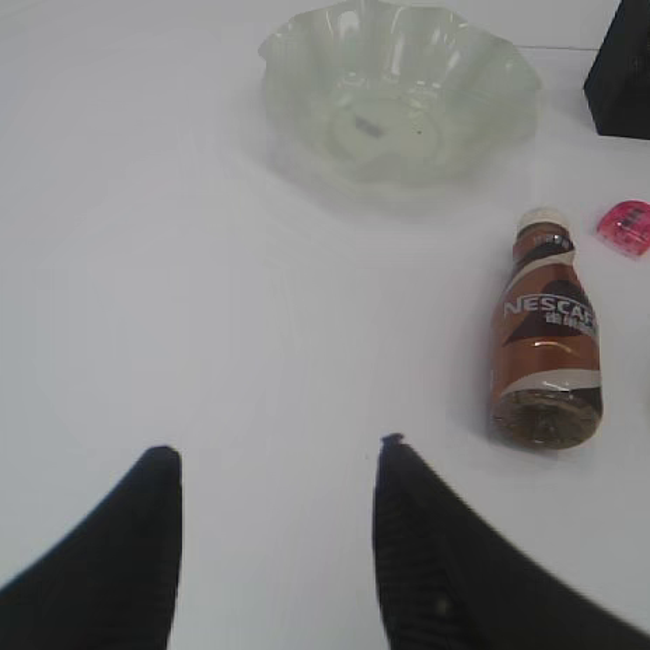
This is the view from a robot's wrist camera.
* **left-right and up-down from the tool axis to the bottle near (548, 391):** Right by 14.0 cm, then down by 9.1 cm
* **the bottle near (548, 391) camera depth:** 35.3 cm
